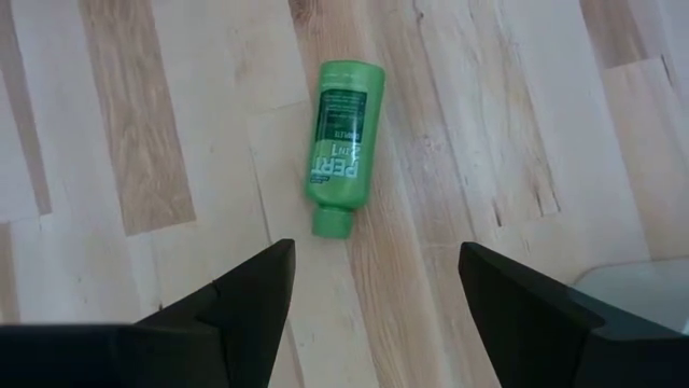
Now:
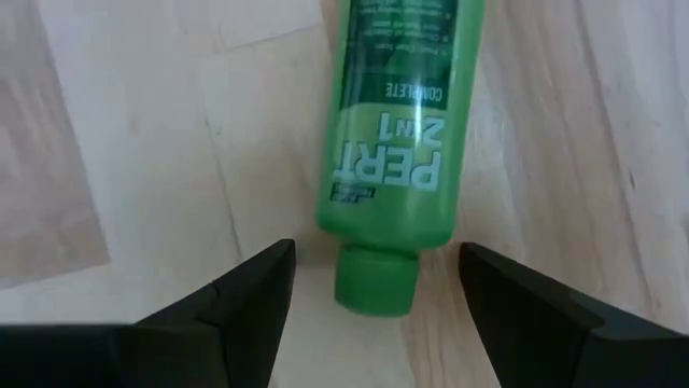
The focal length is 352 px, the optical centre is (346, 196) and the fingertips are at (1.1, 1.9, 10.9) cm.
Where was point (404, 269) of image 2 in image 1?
[346, 216]
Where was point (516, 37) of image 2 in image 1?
[405, 108]
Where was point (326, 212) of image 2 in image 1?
[308, 188]
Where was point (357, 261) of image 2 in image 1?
[323, 211]
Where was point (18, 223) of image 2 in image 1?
[149, 199]
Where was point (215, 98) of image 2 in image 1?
[255, 136]
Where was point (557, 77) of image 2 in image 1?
[426, 127]
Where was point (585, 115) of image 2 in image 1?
[440, 147]
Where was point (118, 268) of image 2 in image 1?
[201, 225]
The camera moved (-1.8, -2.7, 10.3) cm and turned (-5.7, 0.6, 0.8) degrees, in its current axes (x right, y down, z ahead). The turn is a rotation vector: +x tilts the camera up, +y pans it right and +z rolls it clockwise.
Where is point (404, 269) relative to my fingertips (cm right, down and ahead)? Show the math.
In image 1: (346, 216)
Lens distortion: small
Without the rotation = (346, 216) rotated by (5.7, -0.6, -0.8) degrees = (342, 181)
Parallax in y = 181 - 269 = -88 px
Pixels from centre = 181 - 196 = -15 px
Depth = (focal length * move down - pixels from centre * move ahead) / parallax = (352 * (-2.7) - (-15) * 10.3) / (-88) = (-950.4 - (-154.5)) / (-88) = -795.9 / (-88) = 9.0 cm
Right of the camera = (x - centre x) * depth / focal length = (404 - 346) * 9.0 / 352 = 1.5 cm
Down from the camera = (y - centre y) * depth / focal length = (269 - 196) * 9.0 / 352 = 1.9 cm
Offset = (right, down, depth) - fingertips = (1.5, 1.9, 9.0) - (1.1, 1.9, 10.9) = (0.4, 0.0, -1.9) cm
Would closing now pinch that exact spot? yes
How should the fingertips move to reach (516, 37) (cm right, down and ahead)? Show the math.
In image 1: (405, 108)
Lens distortion: small
Without the rotation = (405, 108) rotated by (5.7, -0.6, -0.8) degrees = (401, 69)
Parallax in x = 401 - 516 = -115 px
Pixels from centre = 401 - 346 = 55 px
Depth = (focal length * move right - pixels from centre * move ahead) / parallax = (352 * (-1.8) - 55 * 10.3) / (-115) = (-633.6 - 566.5) / (-115) = -1200.1 / (-115) = 10.4 cm
Right of the camera = (x - centre x) * depth / focal length = (516 - 346) * 10.4 / 352 = 5.0 cm
Down from the camera = (y - centre y) * depth / focal length = (37 - 196) * 10.4 / 352 = -4.7 cm
Offset = (right, down, depth) - fingertips = (5.0, -4.7, 10.4) - (1.1, 1.9, 10.9) = (3.9, -6.6, -0.5) cm
Would closing now pinch that exact spot? no
